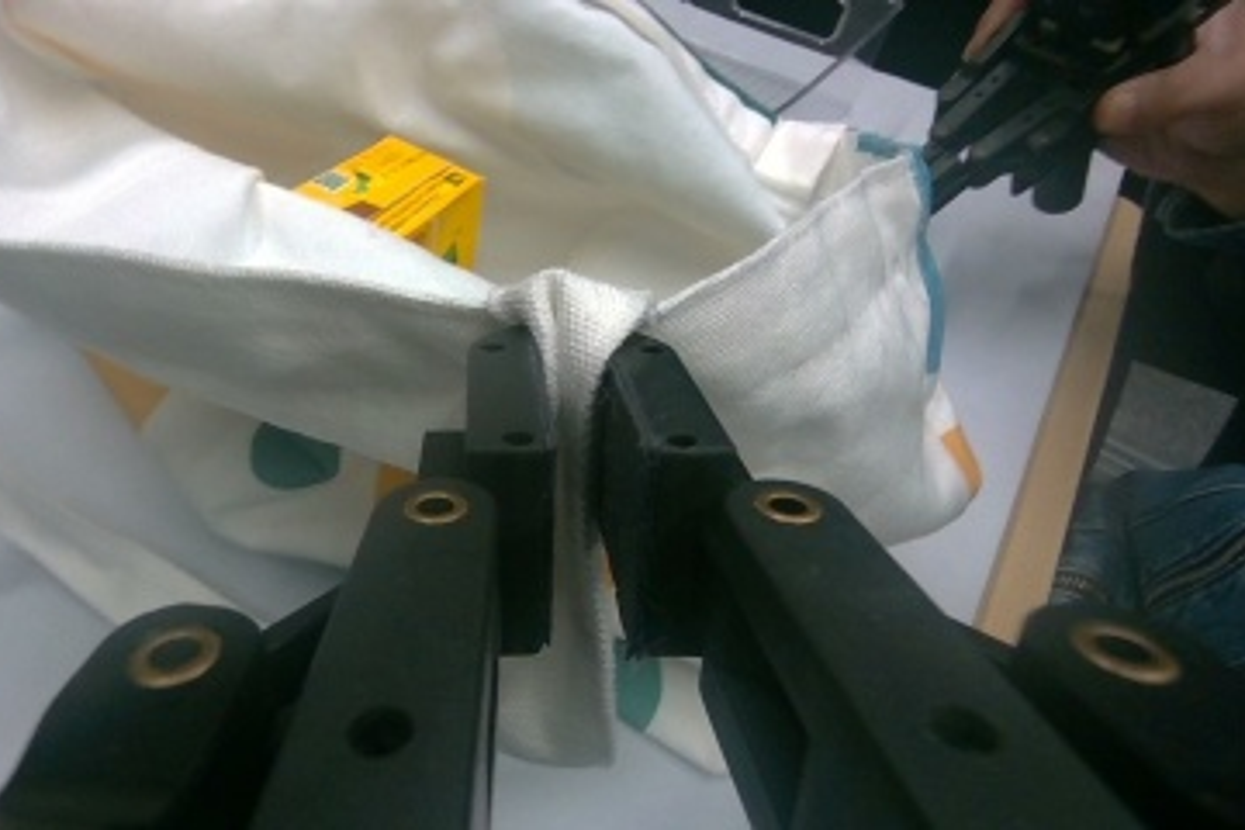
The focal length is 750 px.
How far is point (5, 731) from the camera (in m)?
0.21
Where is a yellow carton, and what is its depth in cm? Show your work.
Location: (395, 185)
Endpoints: (345, 163), (480, 225)
Size in the image = √((480 - 345)² + (225 - 163)²) = 149 px
Physical size ≈ 4.7 cm
Distance = focal length · physical size / size in the image = 750 · 4.7 / 149 = 23.7 cm
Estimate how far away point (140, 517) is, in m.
0.27
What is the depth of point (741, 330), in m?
0.13
